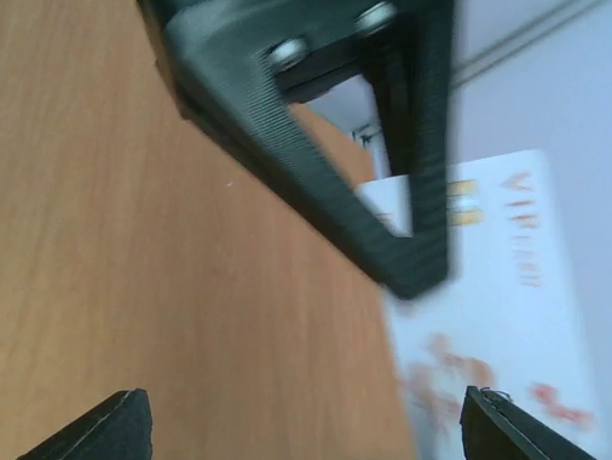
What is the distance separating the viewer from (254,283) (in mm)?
492

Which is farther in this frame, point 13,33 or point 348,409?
point 348,409

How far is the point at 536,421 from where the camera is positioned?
7.6 cm

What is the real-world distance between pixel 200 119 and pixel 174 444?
0.32 meters

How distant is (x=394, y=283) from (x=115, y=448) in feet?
0.22

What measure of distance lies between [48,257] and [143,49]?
0.26 metres

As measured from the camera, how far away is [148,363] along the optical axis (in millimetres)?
368

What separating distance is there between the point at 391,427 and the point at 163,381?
1.049ft

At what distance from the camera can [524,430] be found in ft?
0.24

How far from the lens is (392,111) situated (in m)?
0.13

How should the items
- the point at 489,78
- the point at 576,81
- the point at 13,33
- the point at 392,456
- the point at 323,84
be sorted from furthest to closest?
1. the point at 489,78
2. the point at 576,81
3. the point at 392,456
4. the point at 13,33
5. the point at 323,84

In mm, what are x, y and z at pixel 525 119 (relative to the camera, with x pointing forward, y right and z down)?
(661, 303, -152)

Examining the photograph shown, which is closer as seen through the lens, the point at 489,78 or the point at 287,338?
the point at 287,338

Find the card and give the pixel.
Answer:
[500,312]

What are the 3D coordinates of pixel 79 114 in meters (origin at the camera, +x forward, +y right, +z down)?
(0.411, -0.196, -0.100)

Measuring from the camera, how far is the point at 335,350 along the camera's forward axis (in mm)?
549

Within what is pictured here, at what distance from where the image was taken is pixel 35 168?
36.2 cm

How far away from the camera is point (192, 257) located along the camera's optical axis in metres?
0.44
